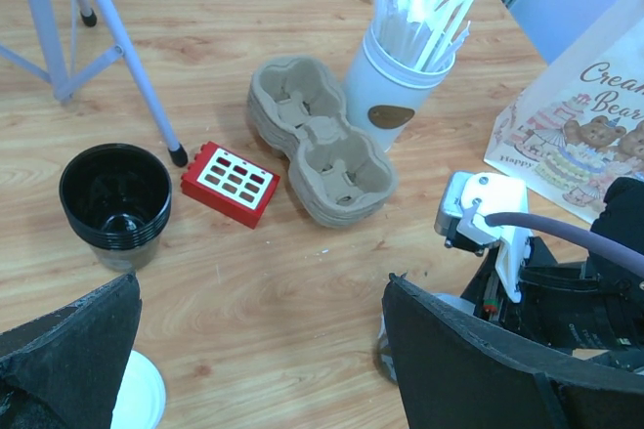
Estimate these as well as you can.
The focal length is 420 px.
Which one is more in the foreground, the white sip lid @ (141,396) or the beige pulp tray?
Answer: The white sip lid is closest.
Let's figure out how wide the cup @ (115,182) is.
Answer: Close to 0.092 meters.
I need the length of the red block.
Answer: It measures roughly 0.098 meters.
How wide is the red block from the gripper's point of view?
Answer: Roughly 0.068 meters.
